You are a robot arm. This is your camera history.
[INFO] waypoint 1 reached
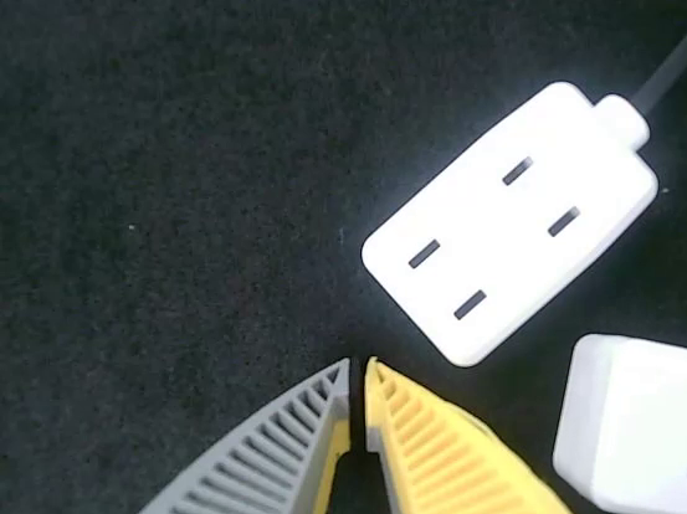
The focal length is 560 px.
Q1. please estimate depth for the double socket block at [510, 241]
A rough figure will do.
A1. 10 cm.

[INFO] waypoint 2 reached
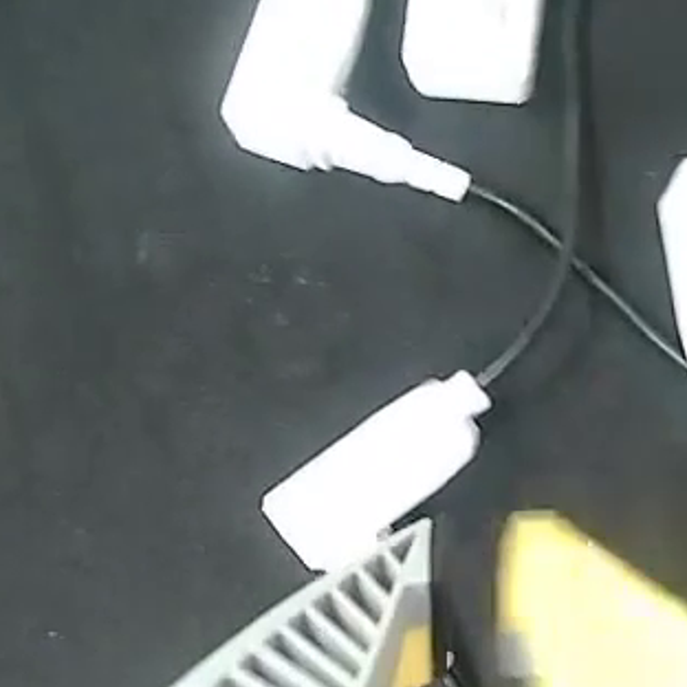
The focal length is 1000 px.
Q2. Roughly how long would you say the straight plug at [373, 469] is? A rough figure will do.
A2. 6 cm.

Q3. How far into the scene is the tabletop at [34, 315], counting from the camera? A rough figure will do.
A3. 27 cm.

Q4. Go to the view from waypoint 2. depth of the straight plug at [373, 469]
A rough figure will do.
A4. 23 cm.

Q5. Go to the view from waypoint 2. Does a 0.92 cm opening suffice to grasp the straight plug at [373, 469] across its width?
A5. No.

